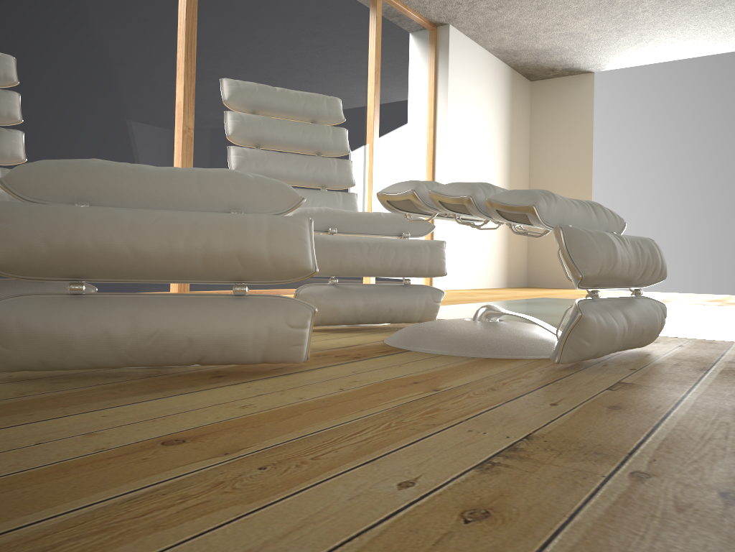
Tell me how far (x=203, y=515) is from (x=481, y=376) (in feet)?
2.56

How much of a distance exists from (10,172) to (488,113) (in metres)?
5.93

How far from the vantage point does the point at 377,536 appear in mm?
488

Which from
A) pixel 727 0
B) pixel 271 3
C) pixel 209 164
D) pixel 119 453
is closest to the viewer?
pixel 119 453

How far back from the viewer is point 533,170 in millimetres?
7551

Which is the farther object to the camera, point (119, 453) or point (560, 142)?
point (560, 142)

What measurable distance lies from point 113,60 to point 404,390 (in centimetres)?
280

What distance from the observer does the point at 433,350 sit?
1536mm

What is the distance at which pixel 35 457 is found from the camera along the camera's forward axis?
26.0 inches

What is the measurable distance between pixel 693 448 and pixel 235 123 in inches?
84.5

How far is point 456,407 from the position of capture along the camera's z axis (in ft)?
3.11

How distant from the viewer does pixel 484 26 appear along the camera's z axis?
19.4ft

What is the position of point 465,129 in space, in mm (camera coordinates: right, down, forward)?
(949, -1230, 6162)

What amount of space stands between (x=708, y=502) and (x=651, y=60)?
709 centimetres

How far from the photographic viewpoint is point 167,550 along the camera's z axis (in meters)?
0.46

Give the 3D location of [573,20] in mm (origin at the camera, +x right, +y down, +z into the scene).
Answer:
(1852, -2119, 5711)

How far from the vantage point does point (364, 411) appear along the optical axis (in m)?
0.90

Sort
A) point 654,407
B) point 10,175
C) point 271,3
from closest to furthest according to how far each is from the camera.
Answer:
point 654,407 < point 10,175 < point 271,3

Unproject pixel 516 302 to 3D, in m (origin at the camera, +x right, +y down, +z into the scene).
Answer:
(0.92, 0.28, 3.91)

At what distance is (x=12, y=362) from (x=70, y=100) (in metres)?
2.33

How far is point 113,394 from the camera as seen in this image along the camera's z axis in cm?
97

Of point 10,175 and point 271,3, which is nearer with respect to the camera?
point 10,175

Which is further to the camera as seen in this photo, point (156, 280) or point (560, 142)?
point (560, 142)
